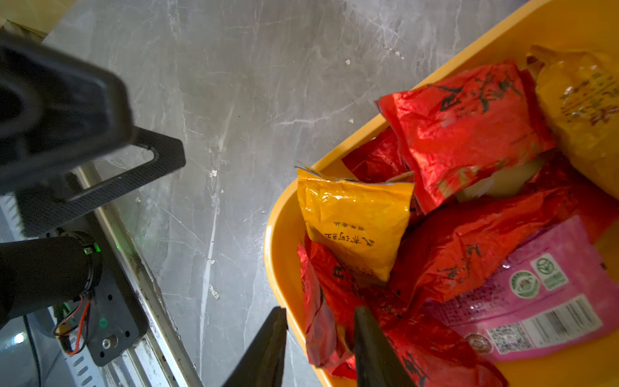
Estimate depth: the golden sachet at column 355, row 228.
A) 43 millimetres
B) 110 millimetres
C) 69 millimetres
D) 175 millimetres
B
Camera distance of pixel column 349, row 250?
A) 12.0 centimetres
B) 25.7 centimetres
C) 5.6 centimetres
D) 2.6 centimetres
A
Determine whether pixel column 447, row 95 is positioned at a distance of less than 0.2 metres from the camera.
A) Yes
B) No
A
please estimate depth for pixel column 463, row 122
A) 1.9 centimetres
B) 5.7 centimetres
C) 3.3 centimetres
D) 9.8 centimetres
D
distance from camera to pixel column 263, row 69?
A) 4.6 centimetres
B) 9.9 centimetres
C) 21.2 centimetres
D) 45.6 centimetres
C
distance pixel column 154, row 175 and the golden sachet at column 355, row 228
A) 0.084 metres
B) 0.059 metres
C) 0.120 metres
C
